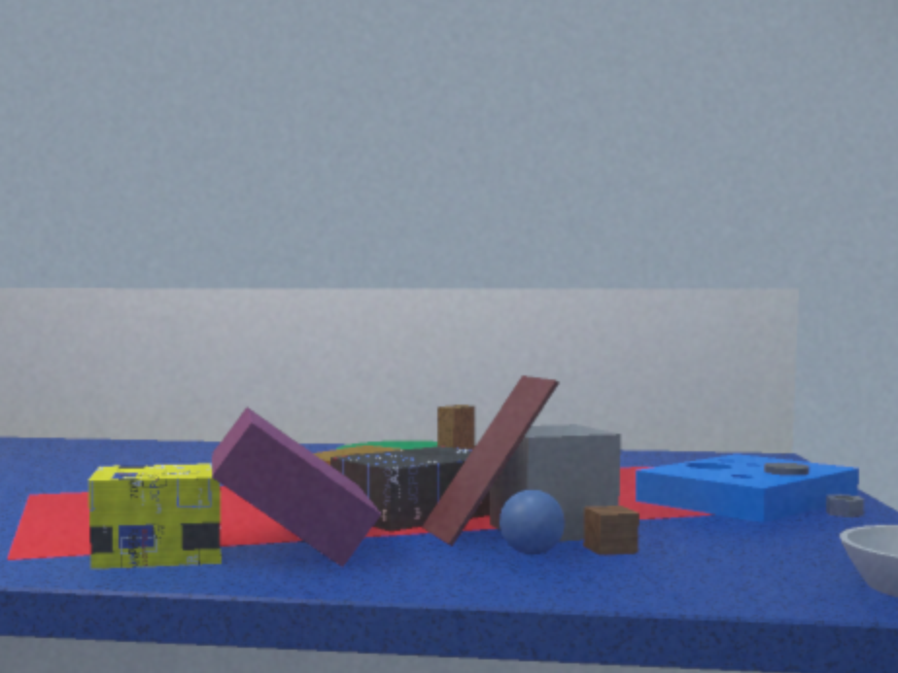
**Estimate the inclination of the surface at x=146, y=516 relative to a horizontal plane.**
roughly 90°

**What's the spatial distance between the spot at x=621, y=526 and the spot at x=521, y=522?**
roughly 2.8 inches

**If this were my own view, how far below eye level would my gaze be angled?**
roughly 1°

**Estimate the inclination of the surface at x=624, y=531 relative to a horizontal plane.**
roughly 90°

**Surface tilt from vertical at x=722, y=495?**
roughly 0°

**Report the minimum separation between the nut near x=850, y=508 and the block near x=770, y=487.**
roughly 0.4 inches

